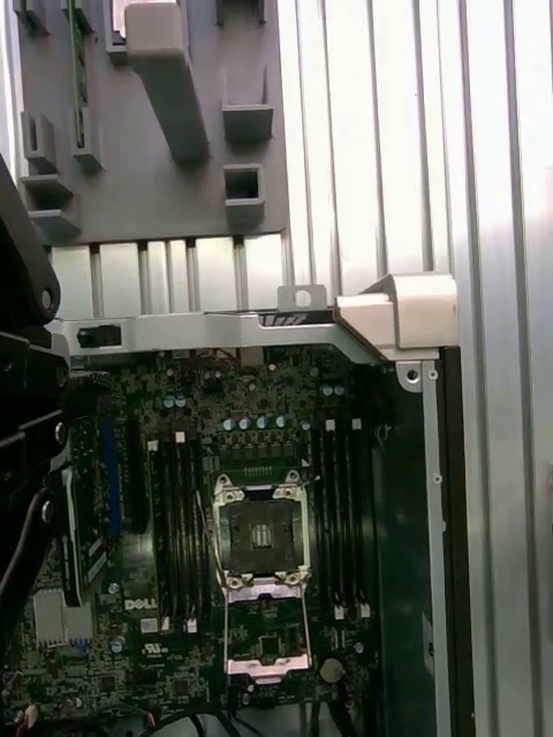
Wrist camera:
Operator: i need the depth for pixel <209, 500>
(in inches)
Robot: Around 14in
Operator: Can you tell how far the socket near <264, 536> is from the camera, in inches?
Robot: Around 14in
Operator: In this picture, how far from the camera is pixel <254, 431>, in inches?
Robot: Around 14in
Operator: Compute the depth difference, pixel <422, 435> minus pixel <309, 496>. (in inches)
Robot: Around -6in
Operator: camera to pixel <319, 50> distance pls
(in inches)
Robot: Around 15in
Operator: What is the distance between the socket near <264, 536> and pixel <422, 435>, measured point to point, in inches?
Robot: Around 8in
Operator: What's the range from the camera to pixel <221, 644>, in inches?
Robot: Around 14in
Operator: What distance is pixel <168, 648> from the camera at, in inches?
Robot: Around 14in
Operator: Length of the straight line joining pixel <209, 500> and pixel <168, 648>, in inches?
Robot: Around 5in
